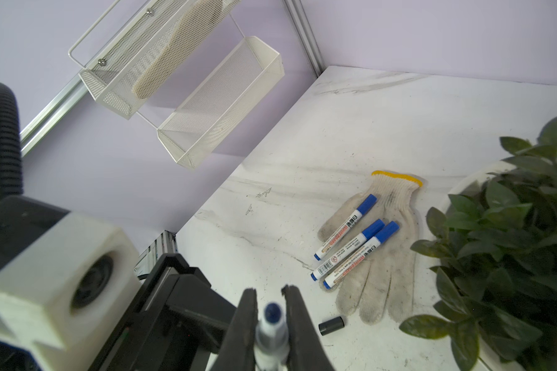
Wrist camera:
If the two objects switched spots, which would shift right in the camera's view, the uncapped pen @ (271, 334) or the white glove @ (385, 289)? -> the uncapped pen
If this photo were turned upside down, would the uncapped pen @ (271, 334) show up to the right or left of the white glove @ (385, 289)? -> right
